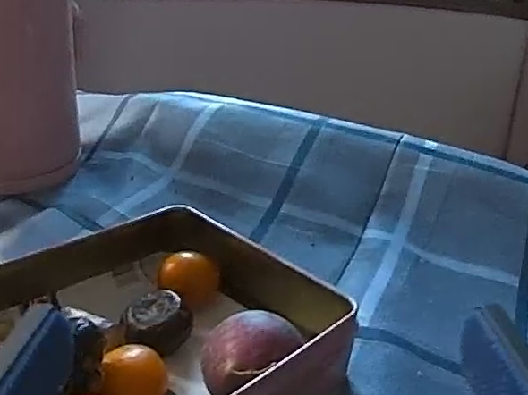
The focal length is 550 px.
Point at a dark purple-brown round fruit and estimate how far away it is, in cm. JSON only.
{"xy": [245, 342], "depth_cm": 23.6}
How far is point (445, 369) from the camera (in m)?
0.291
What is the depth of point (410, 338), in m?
0.312
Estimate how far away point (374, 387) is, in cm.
27.4
